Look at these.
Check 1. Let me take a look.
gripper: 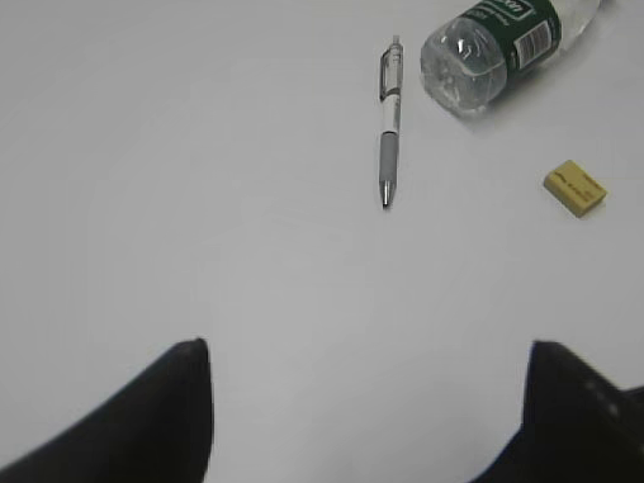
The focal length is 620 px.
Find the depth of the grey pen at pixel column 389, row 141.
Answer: 16.1 inches
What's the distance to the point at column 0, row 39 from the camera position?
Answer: 19.1 inches
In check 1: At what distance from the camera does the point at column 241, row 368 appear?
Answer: 13.8 inches
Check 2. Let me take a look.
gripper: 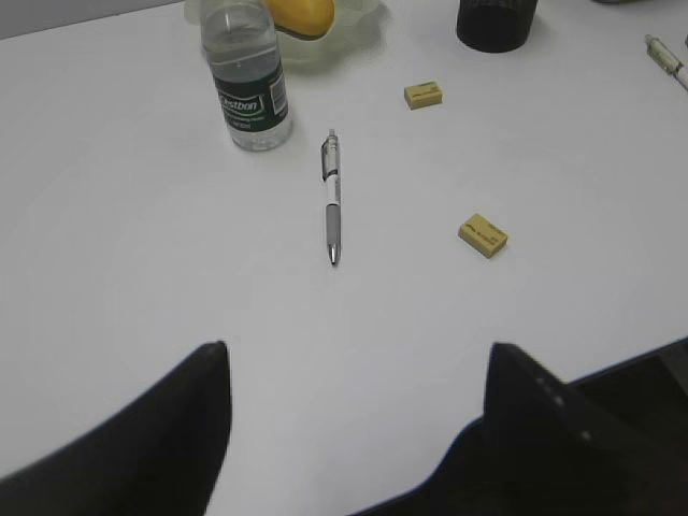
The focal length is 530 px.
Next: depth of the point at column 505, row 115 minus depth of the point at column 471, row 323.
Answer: 5.0 inches
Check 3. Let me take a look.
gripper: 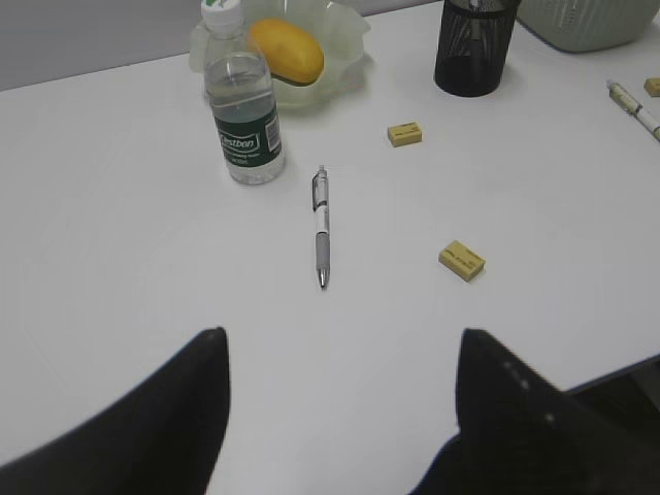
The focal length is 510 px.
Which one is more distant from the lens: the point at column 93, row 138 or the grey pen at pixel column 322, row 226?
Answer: The point at column 93, row 138
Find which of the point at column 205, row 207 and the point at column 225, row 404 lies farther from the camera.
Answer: The point at column 205, row 207
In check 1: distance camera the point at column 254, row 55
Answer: 18.3 inches
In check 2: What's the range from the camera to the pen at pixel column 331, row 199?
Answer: 17.4 inches
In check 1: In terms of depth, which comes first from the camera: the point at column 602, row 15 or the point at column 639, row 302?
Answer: The point at column 639, row 302
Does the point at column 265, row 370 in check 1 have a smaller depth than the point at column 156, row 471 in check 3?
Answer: Nope
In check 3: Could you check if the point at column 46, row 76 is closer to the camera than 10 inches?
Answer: Nope
